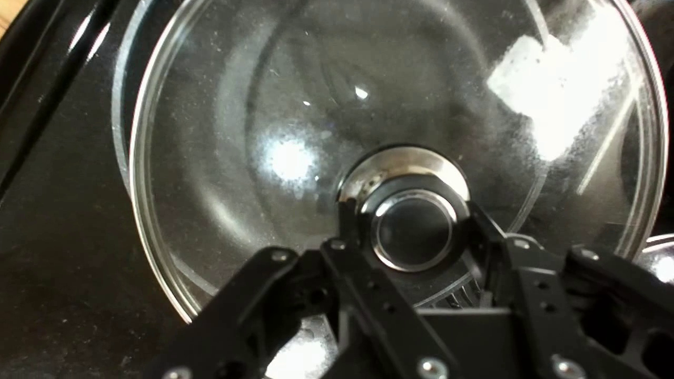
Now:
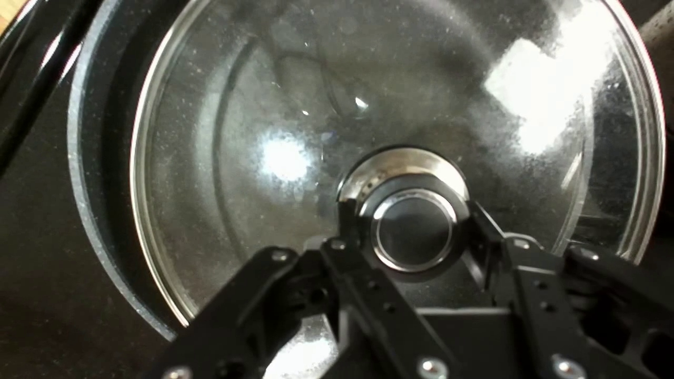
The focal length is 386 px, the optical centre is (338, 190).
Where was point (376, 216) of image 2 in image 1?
moved
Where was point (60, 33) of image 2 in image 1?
[91, 11]
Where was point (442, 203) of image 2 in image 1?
moved
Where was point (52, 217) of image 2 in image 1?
[83, 176]
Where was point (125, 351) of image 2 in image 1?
[147, 294]
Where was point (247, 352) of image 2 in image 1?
on the gripper
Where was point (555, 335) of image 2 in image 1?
on the gripper
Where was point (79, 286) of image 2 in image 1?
[107, 237]
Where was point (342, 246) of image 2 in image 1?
on the gripper
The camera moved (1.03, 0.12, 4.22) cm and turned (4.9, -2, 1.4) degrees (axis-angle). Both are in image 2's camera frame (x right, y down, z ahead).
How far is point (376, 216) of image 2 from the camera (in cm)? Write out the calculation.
Match in image 1: it moved, so can't triangulate
Depth by eye: about 15.0 cm
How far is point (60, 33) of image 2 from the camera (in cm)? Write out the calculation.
Match in image 1: (91, 11)
Lens distortion: small
With the camera's turn undone = (91, 11) rotated by (-4.9, 2, -1.4) degrees = (114, 58)
Parallax in x = 114 - 60 = 54 px
Pixels from centre = 114 - 338 = -224 px
Depth = (focal length * move right - pixels from centre * move ahead) / parallax = (386 * 1.03 - (-224) * 4.22) / 54 = (397.58 - (-945.28)) / 54 = 1342.86 / 54 = 24.9 cm
